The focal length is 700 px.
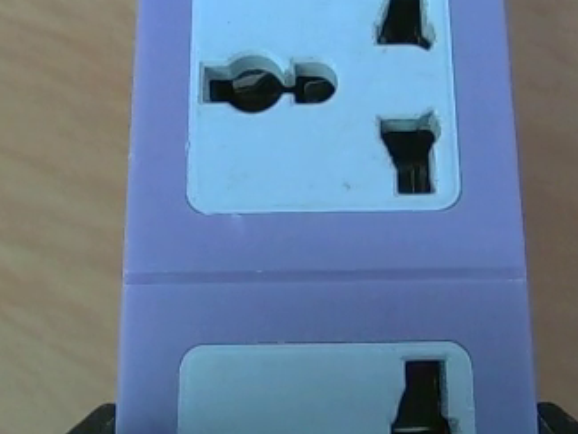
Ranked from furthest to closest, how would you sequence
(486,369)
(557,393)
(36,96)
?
(36,96)
(557,393)
(486,369)

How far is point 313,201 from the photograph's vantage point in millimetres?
81

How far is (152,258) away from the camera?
8.2 centimetres

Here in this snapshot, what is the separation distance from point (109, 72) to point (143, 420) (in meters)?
0.07

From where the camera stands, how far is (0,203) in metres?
0.13

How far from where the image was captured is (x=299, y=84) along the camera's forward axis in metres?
0.09

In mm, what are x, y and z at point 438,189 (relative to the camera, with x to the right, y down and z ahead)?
(17, -3, 81)

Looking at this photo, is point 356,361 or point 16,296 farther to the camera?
point 16,296

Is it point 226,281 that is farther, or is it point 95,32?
point 95,32

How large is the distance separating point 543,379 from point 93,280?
76 mm

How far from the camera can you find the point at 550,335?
0.11 metres

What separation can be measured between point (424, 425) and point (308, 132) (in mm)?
36

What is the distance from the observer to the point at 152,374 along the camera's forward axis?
3.11 inches

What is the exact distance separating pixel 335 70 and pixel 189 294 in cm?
3.2

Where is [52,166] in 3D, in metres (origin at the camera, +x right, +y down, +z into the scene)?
(-0.042, -0.009, 0.127)

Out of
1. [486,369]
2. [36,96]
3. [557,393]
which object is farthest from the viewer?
[36,96]

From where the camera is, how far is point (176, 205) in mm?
83

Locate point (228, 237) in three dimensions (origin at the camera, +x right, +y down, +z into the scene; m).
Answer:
(-0.007, 0.002, 0.081)

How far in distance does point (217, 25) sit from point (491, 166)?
38 millimetres

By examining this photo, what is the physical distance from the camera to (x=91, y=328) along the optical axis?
0.395ft

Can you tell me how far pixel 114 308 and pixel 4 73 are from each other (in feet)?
0.16

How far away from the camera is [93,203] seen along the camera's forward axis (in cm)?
12.5

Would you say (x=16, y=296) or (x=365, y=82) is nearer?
(x=365, y=82)
